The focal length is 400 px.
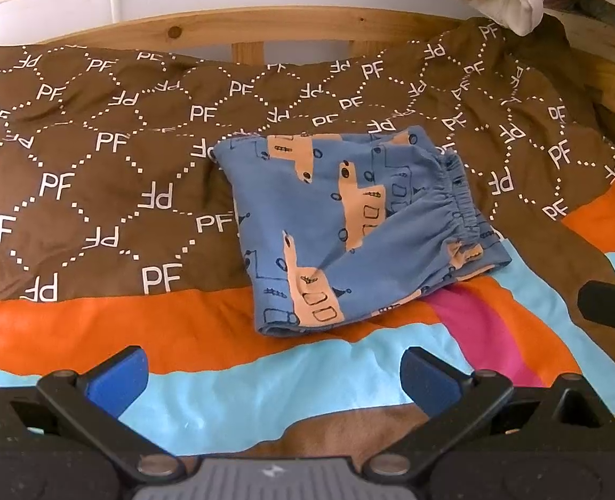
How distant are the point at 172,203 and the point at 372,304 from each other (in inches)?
8.31

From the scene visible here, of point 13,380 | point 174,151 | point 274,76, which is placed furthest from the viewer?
point 274,76

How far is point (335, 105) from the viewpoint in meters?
0.500

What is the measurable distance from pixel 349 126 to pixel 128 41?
0.342 metres

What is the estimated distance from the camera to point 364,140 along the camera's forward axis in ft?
1.237

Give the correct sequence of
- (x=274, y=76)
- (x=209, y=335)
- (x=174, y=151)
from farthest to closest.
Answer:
1. (x=274, y=76)
2. (x=174, y=151)
3. (x=209, y=335)

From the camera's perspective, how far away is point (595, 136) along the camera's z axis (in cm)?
36.3

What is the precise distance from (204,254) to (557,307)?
28.9 centimetres

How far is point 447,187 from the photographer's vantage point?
0.325 m

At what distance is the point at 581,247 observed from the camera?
306 mm

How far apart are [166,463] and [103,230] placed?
0.305m

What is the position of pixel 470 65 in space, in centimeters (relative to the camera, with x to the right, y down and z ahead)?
(24.2, -26.6, 49.8)

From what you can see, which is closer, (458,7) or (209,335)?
(209,335)

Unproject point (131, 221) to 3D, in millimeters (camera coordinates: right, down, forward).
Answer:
(-157, -26, 330)

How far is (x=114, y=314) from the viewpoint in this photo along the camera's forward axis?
0.261m

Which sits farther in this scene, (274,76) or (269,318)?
(274,76)

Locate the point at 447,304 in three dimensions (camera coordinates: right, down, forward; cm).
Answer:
(10.5, 4.0, 28.0)

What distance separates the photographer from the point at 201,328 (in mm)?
267

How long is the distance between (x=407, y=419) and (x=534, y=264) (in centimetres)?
19.5

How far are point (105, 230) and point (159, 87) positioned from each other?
230 millimetres

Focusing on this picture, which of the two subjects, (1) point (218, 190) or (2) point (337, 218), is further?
(1) point (218, 190)

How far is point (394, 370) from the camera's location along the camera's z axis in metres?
0.230

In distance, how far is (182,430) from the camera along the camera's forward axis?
198 millimetres
